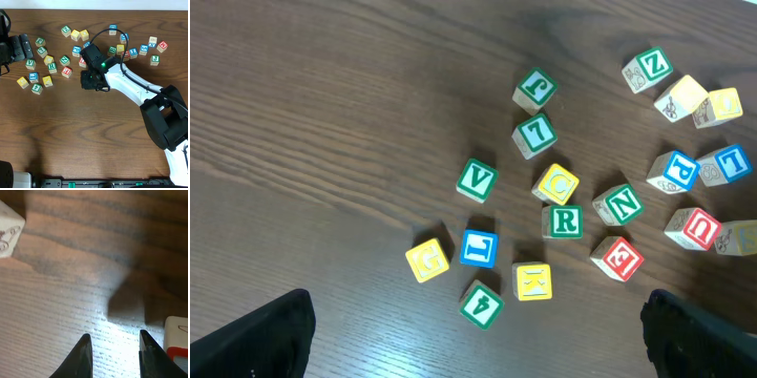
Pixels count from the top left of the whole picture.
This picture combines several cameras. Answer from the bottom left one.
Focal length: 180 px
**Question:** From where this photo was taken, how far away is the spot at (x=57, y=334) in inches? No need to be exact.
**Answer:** 5 inches.

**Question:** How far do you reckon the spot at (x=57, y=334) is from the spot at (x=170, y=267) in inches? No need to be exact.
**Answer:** 3 inches.

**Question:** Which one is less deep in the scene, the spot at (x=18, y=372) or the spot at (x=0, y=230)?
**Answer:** The spot at (x=0, y=230).

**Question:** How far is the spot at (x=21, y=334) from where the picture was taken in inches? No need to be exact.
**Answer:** 6 inches.

